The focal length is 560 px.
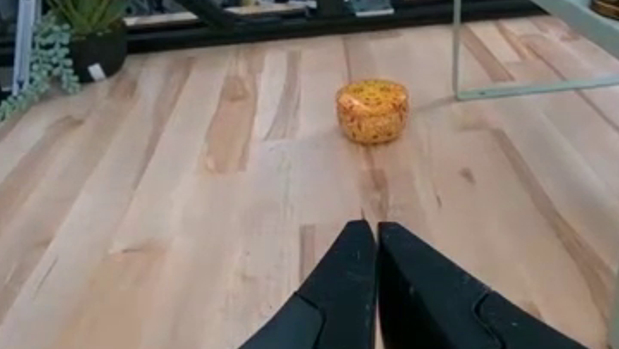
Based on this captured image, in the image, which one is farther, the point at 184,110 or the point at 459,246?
the point at 184,110

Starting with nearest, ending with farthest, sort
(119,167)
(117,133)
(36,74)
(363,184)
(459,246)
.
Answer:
(459,246) < (363,184) < (119,167) < (117,133) < (36,74)

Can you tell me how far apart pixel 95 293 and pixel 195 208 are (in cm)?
9.5

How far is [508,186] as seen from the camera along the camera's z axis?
0.401 metres

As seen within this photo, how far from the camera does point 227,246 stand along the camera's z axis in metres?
0.378

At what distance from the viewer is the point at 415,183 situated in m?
0.418

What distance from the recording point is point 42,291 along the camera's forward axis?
0.360 meters

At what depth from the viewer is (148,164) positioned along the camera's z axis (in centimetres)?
48.8

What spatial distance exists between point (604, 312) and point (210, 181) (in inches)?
11.50

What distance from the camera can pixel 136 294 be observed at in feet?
1.140

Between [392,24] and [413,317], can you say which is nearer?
[413,317]

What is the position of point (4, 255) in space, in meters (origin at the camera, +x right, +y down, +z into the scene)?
(-0.212, 0.056, 0.397)

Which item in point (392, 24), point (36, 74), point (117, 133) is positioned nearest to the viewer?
point (117, 133)

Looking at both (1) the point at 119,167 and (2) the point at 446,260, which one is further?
(1) the point at 119,167

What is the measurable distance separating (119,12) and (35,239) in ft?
1.121

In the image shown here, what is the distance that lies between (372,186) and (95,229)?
0.204 meters

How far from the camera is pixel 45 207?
44.4 centimetres

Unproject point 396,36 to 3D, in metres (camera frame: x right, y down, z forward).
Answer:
(0.111, -0.175, 0.707)

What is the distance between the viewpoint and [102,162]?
1.630ft

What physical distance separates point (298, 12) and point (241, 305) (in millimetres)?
526

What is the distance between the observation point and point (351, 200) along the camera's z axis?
0.410m

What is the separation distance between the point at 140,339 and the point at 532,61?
1.590ft

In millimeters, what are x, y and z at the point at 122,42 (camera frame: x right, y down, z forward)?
(-225, -160, 680)
